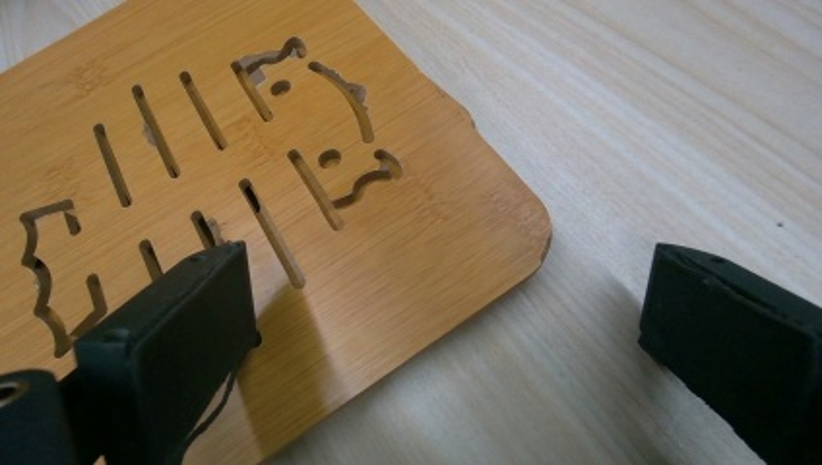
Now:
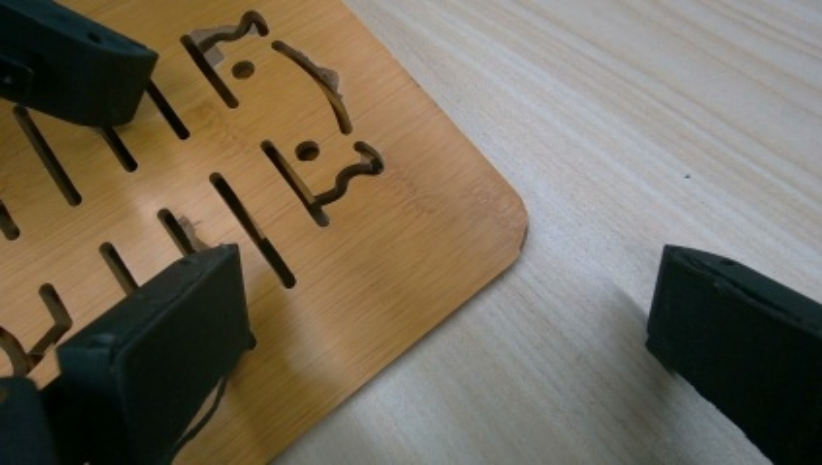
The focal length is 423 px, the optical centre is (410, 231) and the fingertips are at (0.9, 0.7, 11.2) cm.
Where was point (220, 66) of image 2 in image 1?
[261, 86]
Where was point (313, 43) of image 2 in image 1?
[345, 62]
